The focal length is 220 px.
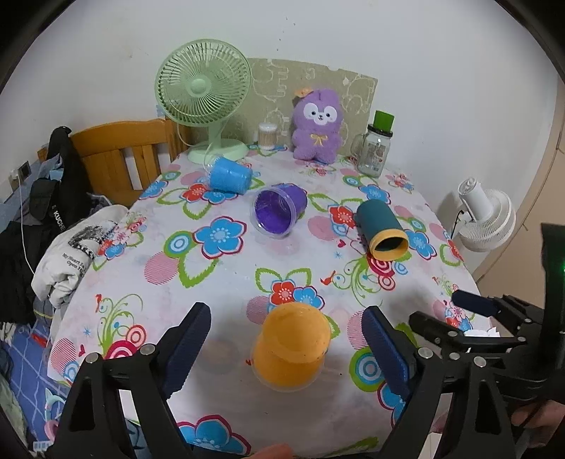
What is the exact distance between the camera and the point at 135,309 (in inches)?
8.87

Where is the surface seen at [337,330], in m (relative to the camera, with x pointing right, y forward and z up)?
(0.063, 0.242, -0.101)

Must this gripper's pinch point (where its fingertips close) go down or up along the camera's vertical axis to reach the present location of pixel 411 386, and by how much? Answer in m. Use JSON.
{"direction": "down", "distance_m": 0.017}

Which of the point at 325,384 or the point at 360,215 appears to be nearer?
the point at 325,384

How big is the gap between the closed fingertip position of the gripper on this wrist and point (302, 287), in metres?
0.155

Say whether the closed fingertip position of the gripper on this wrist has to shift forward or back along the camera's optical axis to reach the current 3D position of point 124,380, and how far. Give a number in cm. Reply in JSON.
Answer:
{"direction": "back", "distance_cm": 7.6}

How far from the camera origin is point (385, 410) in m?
0.169

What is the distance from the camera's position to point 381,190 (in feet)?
1.675

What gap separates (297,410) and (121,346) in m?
0.215

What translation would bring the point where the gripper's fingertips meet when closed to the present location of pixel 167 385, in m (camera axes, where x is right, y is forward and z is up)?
(-0.043, -0.071, -0.016)

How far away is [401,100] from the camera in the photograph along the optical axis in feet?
1.644

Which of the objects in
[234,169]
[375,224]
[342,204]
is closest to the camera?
[375,224]

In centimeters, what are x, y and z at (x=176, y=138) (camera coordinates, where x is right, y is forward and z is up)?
(-35.0, 57.5, 34.9)

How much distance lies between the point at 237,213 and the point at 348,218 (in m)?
0.207

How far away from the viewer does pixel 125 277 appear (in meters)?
0.256

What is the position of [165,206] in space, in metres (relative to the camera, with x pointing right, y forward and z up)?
(-0.235, 0.378, 0.080)

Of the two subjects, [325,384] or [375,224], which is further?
[375,224]

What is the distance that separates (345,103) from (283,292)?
1.935 feet

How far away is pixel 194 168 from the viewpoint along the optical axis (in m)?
0.496

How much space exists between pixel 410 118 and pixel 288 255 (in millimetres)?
641

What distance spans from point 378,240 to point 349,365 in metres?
0.182

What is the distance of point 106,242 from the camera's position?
11.57 inches

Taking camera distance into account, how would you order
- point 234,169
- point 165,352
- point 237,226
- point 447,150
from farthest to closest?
point 447,150
point 234,169
point 237,226
point 165,352

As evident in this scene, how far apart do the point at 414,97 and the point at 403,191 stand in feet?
1.134

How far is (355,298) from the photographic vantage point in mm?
277

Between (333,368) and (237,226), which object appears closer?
(333,368)

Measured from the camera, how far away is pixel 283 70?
472 mm
